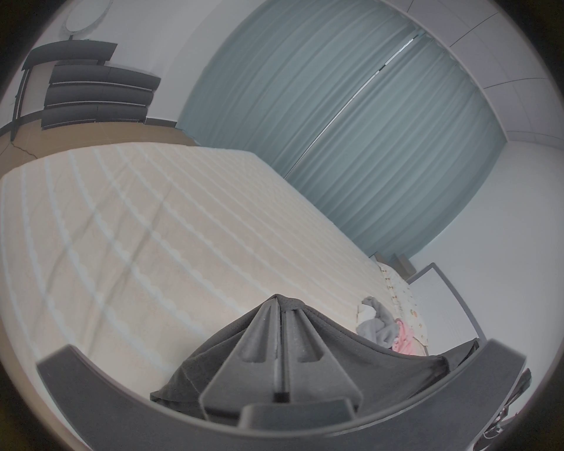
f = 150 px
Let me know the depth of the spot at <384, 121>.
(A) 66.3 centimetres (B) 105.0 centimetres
B
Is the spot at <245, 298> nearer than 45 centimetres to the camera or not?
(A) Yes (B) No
A
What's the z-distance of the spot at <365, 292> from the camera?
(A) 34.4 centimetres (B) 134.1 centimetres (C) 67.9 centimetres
C
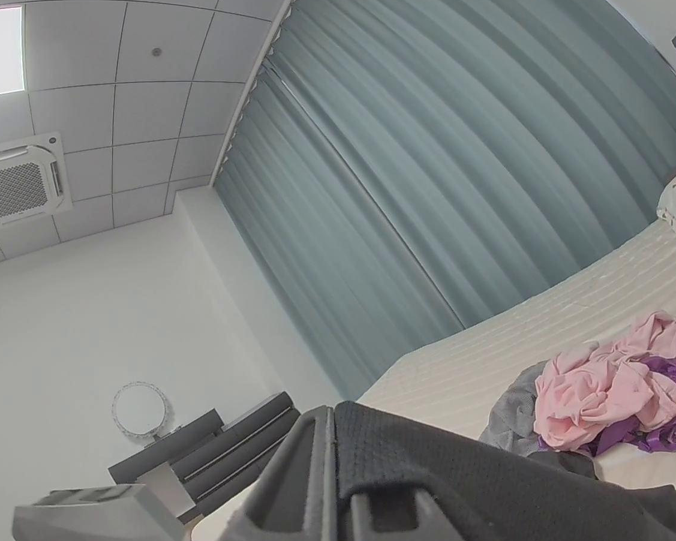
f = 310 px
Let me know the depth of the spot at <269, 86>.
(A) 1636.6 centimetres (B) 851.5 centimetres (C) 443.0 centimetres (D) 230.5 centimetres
D
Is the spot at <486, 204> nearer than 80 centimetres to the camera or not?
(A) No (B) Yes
A
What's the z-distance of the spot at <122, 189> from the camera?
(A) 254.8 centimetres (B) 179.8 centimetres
A
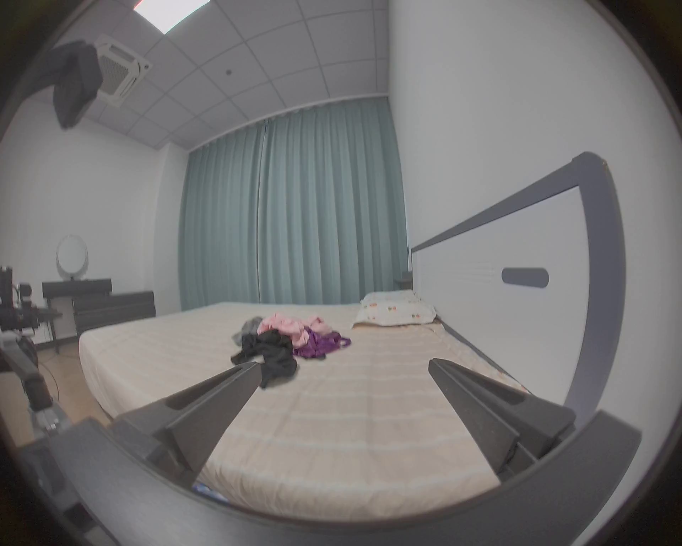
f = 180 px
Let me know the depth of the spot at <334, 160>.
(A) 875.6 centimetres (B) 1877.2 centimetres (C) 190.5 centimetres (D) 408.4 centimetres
C
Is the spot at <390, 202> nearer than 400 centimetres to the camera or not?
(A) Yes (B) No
A
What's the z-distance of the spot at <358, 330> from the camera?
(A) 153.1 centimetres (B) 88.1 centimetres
B
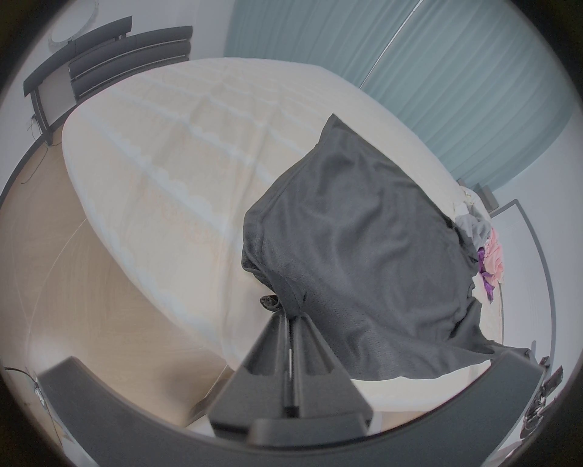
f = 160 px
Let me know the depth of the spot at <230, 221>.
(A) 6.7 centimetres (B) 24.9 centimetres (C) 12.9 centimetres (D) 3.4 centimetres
C
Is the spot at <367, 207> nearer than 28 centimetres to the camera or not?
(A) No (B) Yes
B
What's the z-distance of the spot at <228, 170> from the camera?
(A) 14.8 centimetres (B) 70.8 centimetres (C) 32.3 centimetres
A
